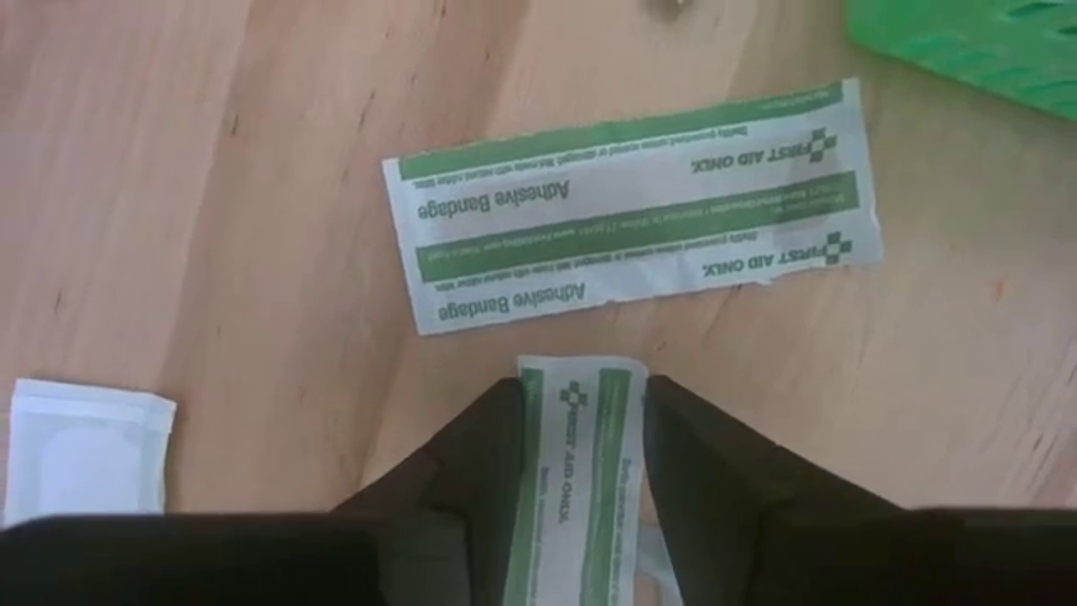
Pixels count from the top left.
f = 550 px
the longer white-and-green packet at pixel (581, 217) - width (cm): 3.4
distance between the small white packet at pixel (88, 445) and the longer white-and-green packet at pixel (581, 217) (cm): 11.4
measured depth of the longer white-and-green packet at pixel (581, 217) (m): 0.105
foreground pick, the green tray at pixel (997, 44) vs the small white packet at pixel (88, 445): green tray
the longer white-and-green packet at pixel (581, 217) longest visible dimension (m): 0.091
